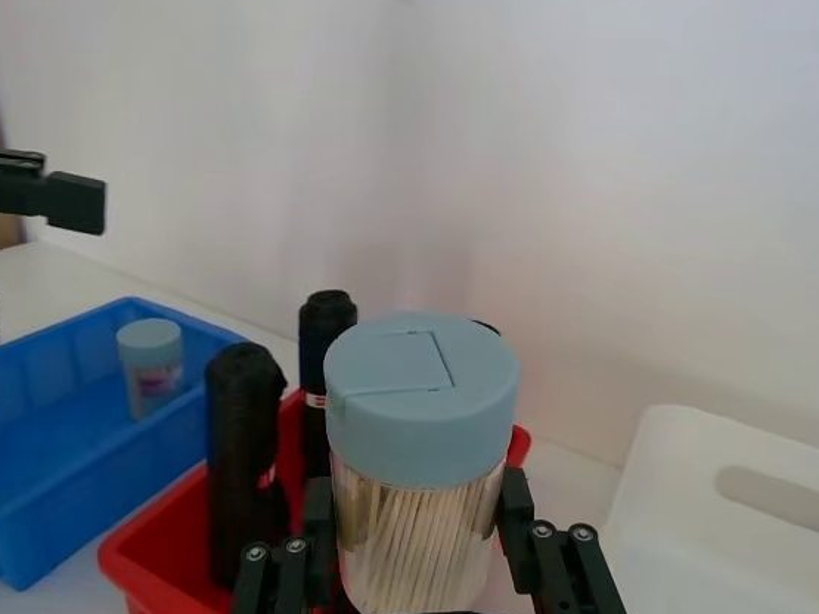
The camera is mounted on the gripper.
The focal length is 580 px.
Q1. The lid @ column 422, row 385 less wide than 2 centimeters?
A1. no

